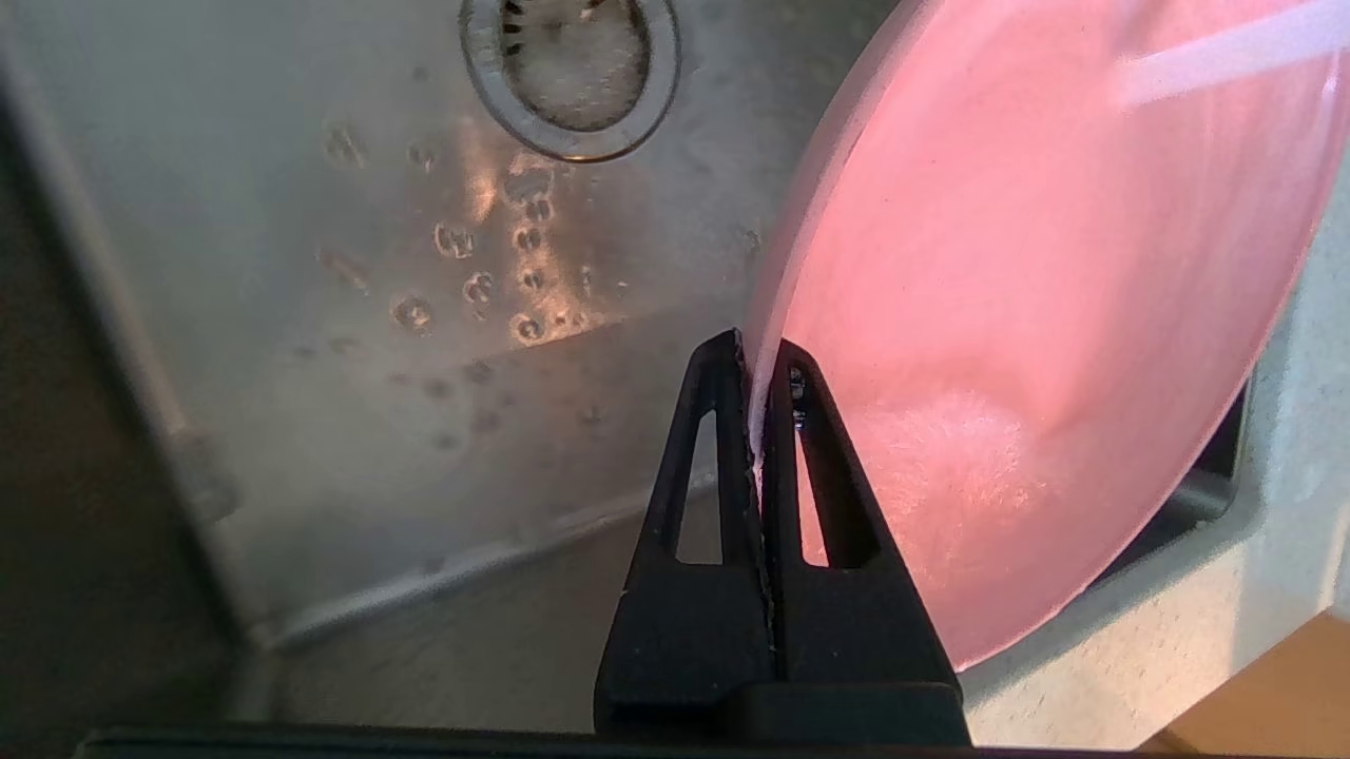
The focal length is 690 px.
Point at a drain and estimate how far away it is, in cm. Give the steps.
Pixel: (574, 59)
Endpoints: (474, 80), (675, 80)
Size in pixels = 675 - 474 = 201 px
Physical size ≈ 11.5 cm
Distance from the camera = focal length × physical size / size in pixels = 690 × 11.5 / 201 = 39.5 cm
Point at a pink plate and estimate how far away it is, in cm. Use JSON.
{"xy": [1042, 240], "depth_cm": 18.5}
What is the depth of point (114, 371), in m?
0.291
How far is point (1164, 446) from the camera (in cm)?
21.4
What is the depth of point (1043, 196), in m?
0.178
